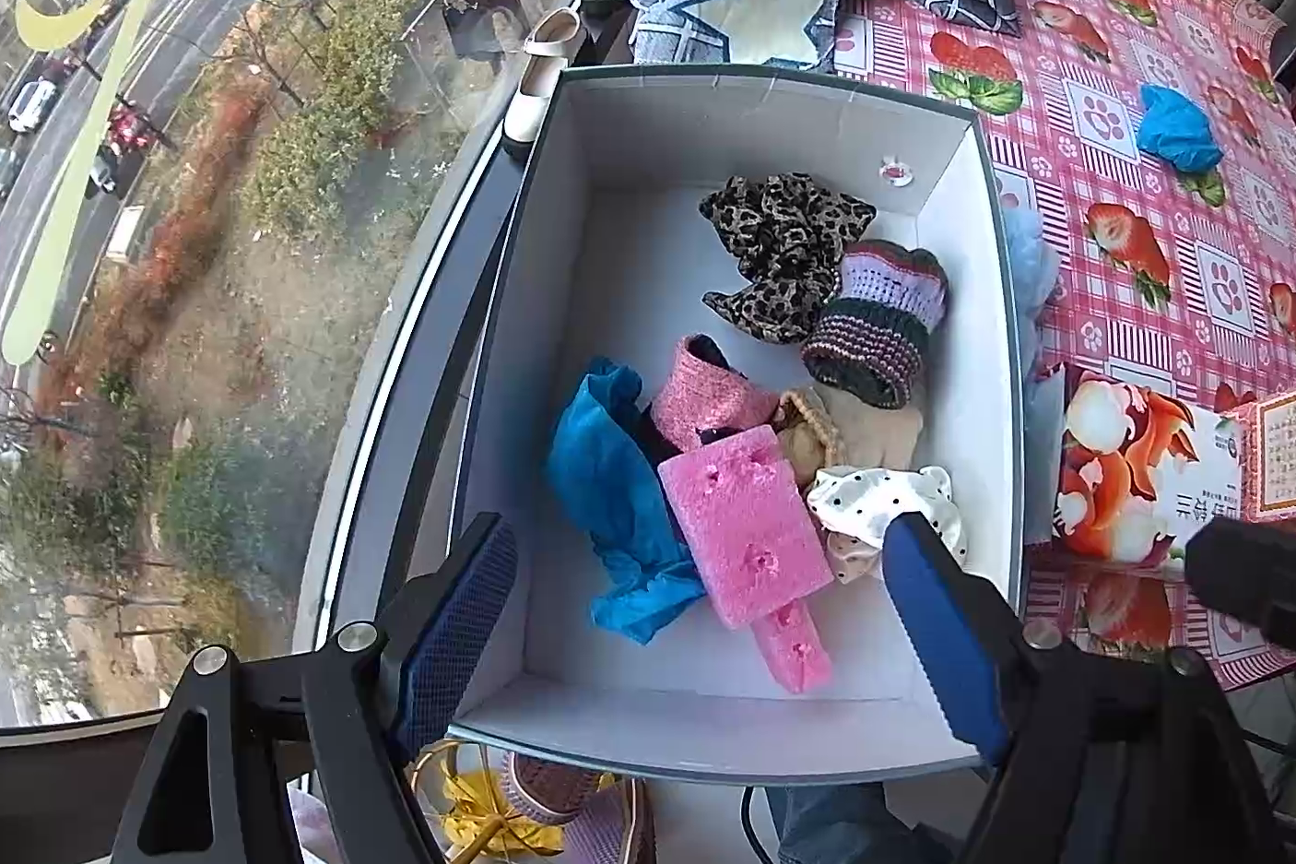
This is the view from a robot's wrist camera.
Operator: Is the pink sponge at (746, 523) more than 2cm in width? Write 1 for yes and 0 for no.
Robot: 1
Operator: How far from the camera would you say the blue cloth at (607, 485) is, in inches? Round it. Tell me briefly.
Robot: The estimated depth of the blue cloth at (607, 485) from the camera is 9in.
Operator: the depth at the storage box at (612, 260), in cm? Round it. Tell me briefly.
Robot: From the viewpoint of this photo, the storage box at (612, 260) is 31cm away.
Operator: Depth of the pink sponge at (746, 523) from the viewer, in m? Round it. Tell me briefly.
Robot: The pink sponge at (746, 523) has a depth from the camera of 0.20m.
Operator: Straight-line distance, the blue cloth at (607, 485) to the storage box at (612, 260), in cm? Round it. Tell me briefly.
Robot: The distance from the blue cloth at (607, 485) to the storage box at (612, 260) is 14cm.
